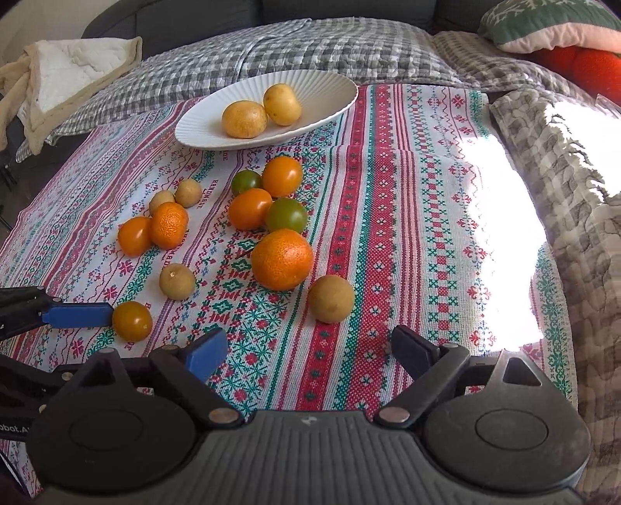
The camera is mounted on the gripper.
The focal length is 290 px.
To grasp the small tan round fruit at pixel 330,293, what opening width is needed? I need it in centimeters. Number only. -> 2.5
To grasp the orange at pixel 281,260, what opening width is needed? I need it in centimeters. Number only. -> 3.7
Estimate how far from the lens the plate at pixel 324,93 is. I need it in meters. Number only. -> 0.306
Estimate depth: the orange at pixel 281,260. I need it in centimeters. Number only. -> 16.1
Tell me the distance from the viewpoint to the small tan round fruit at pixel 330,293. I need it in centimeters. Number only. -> 15.4
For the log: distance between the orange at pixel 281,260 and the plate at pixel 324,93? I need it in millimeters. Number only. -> 253
